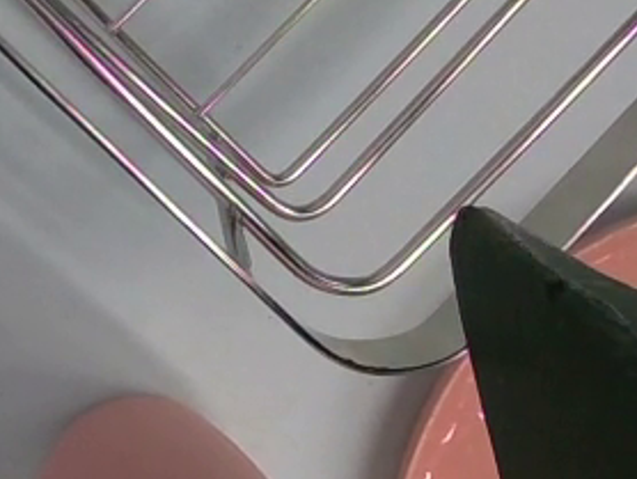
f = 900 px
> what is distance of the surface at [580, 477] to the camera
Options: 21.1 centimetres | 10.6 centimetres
10.6 centimetres
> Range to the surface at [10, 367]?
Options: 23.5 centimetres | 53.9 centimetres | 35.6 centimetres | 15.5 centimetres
23.5 centimetres
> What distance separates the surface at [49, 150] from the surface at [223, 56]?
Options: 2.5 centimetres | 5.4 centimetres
5.4 centimetres
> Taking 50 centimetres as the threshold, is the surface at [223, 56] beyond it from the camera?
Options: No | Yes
No
